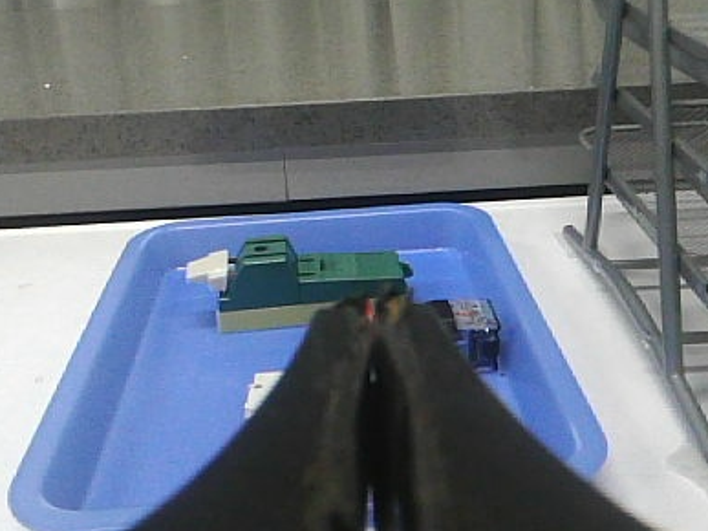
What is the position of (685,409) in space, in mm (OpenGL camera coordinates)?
(164, -70, -457)

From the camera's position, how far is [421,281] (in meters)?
0.629

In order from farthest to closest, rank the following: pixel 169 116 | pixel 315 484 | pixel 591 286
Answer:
pixel 169 116 > pixel 591 286 > pixel 315 484

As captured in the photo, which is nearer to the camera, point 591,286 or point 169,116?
point 591,286

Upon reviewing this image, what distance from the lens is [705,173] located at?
0.422 m

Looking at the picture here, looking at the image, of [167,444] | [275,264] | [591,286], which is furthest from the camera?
[591,286]

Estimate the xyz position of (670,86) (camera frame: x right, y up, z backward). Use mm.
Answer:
(162, 91, -451)

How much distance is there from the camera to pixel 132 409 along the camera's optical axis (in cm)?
50.7

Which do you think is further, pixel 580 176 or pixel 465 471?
pixel 580 176

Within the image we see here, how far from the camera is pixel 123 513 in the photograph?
15.48 inches

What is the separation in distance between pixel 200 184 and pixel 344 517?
0.701 m

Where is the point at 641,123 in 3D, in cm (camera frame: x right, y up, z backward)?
(16.9, 8.3, -51.8)

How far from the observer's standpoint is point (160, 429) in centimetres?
48.8

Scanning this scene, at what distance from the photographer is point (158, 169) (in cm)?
75.3

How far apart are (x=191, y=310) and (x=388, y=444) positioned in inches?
20.37

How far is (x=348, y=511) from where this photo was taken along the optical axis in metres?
0.080

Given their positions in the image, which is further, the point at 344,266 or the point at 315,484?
the point at 344,266

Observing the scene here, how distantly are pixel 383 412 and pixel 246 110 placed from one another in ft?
2.110

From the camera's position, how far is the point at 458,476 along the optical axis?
7.7cm

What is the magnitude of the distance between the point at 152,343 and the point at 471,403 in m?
0.500

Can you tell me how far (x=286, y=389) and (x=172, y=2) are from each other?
121.8cm

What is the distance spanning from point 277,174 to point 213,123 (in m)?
0.070

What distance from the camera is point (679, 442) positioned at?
0.458 m
